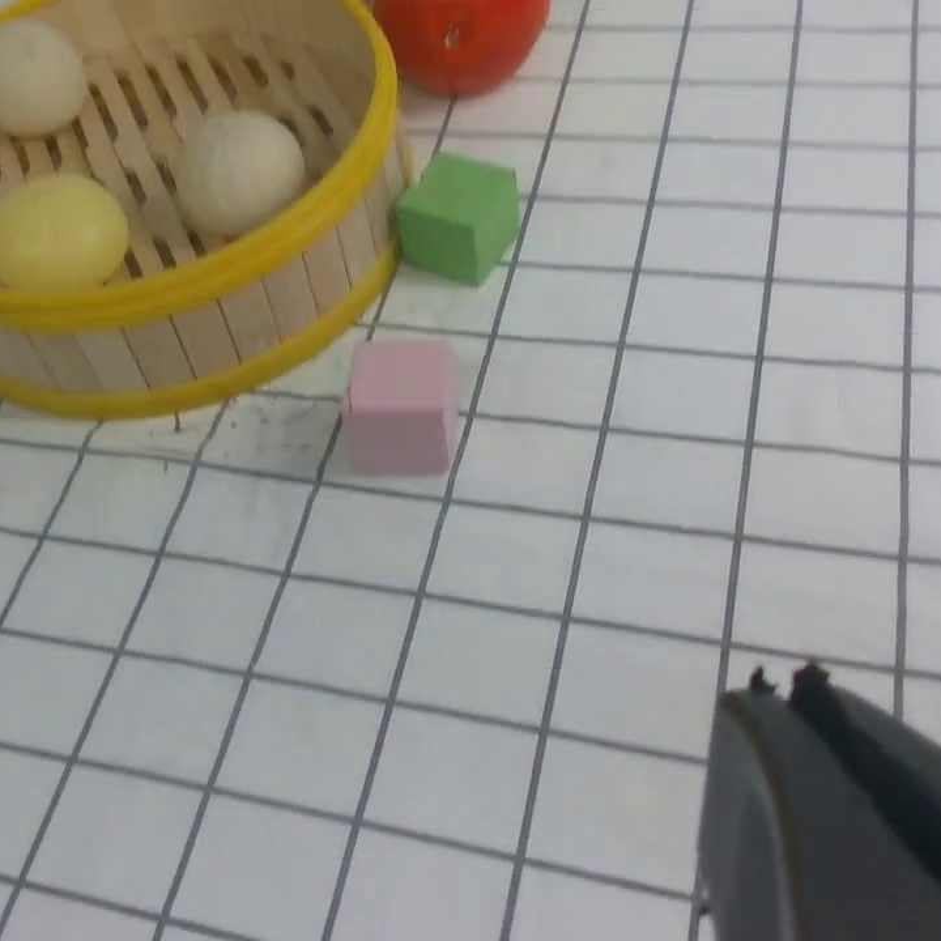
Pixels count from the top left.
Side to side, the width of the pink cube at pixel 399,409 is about 3.8 cm.
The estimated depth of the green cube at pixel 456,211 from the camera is 45.8 cm.
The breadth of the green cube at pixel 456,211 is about 5.0 cm.
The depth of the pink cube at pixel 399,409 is 40.2 cm.
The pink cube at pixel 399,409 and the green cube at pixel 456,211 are 10.2 cm apart.
